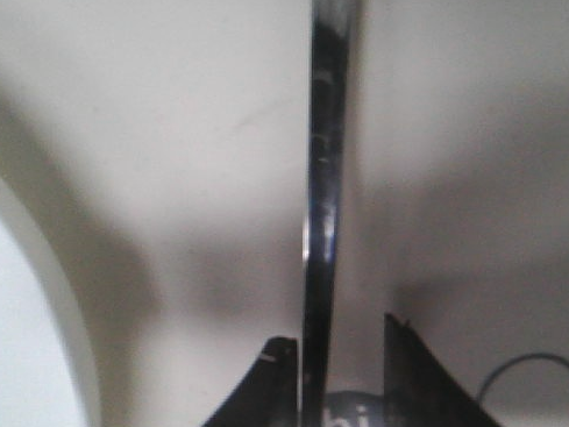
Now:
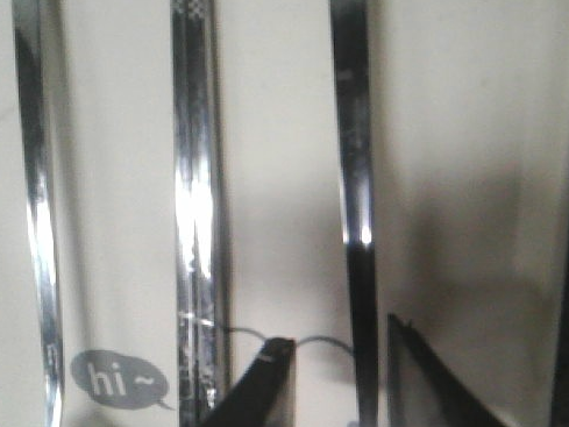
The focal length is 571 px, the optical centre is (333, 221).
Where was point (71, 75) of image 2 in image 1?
[356, 71]
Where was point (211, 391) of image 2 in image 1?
on the gripper
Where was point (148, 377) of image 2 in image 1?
hidden
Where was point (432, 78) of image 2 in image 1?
out of view
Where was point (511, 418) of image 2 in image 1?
on the gripper
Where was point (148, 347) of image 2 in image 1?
hidden
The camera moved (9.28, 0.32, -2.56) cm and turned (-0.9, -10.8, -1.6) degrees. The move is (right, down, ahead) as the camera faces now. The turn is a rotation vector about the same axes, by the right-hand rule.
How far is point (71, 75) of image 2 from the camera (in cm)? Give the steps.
Same point in image 1: (356, 71)
Lens distortion: small
Without the rotation = (356, 71) rotated by (0.9, 10.8, 1.6) degrees = (471, 59)
Shift in x = 471 - 71 = 400 px
Pixels from centre = 471 - 333 = 138 px
Depth = (focal length * move right - pixels from centre * move ahead) / shift = (571 * 9.28 - 138 * (-2.56)) / 400 = (5298.88 - (-353.28)) / 400 = 5652.16 / 400 = 14.1 cm
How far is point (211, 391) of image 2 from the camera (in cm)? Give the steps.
Same point in image 1: it moves with the camera, so can't triangulate
Estimated depth ~ 9.0 cm
